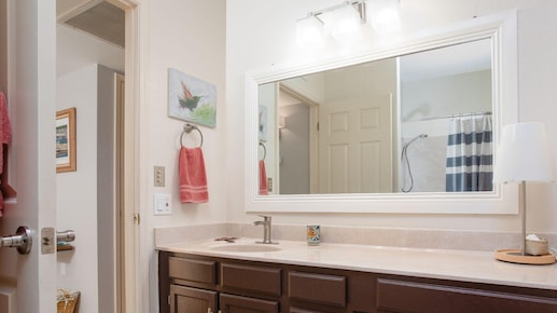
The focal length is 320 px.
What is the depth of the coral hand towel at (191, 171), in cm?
200.0
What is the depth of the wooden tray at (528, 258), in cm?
127.9
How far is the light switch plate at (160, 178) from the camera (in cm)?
187.8
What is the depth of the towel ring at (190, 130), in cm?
202.5
